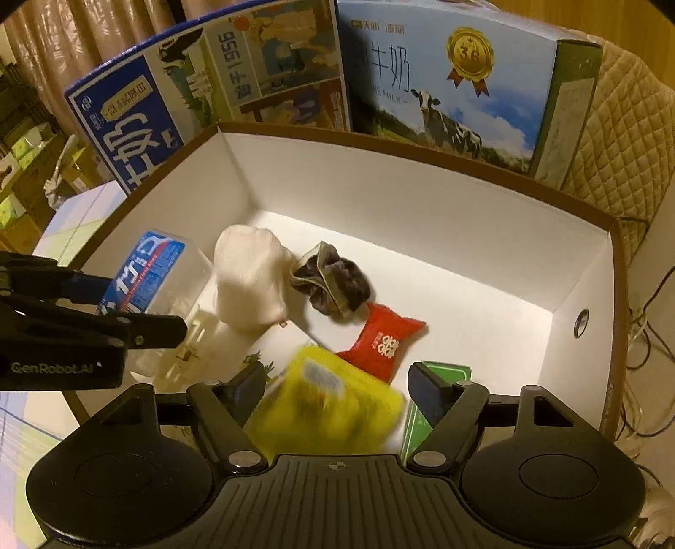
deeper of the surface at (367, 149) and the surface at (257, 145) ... The surface at (257, 145).
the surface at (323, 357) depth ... 20.9 cm.
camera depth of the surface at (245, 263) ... 23.4 cm.
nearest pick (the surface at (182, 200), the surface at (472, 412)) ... The surface at (472, 412).
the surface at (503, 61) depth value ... 15.8 cm.
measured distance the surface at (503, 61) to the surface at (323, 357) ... 25.2 cm.
